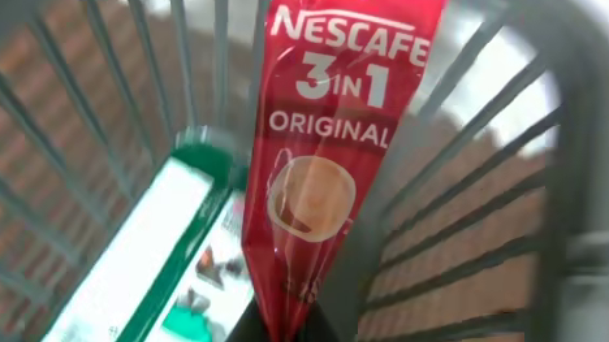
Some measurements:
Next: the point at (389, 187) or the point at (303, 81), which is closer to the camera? The nearer one is the point at (303, 81).
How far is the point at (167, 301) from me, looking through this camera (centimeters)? It's 34.1 cm away.
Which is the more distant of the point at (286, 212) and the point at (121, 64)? That's the point at (121, 64).
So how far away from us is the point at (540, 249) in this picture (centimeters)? I'd estimate 19.0 cm.
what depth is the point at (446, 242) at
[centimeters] About 27.3 cm.
